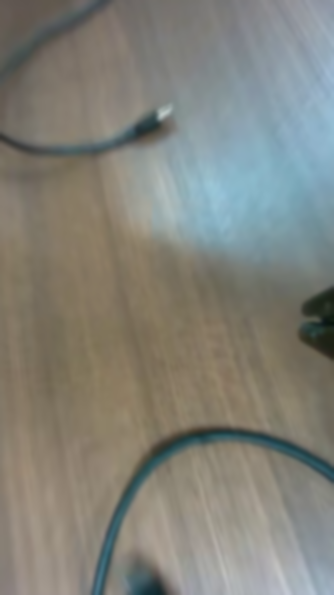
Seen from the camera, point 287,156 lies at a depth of 28.1 cm.
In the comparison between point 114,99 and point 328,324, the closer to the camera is point 328,324.
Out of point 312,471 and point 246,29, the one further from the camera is point 246,29.
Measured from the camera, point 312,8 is 33.1 cm away.
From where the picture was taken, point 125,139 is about 32.4 cm away.
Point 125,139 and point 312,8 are 18.6 cm apart.
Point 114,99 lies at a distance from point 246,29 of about 12.4 cm.
